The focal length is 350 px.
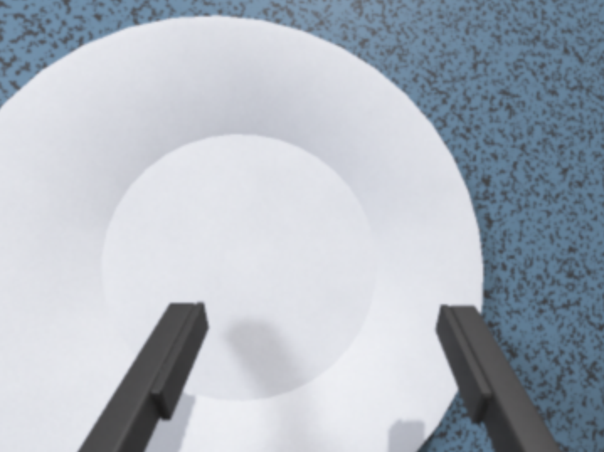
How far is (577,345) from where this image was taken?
5.30 inches

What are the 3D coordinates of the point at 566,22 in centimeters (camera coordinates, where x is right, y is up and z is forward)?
(12.4, 9.5, 16.9)

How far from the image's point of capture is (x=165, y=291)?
11.2 cm

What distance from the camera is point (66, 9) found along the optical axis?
13.2 cm

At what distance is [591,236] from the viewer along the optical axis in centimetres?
14.7

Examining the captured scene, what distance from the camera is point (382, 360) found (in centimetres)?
11.2

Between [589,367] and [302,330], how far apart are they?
0.121 m

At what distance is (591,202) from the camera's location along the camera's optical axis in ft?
0.494

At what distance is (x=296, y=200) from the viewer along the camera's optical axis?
12.5cm

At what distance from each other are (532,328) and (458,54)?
11.8 centimetres

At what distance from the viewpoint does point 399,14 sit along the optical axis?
6.08 inches

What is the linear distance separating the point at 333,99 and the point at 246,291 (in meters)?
0.073

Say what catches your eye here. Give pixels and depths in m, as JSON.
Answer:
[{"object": "plate", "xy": [227, 219], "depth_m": 0.120}]

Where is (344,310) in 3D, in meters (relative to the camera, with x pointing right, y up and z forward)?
(0.015, -0.029, 0.119)
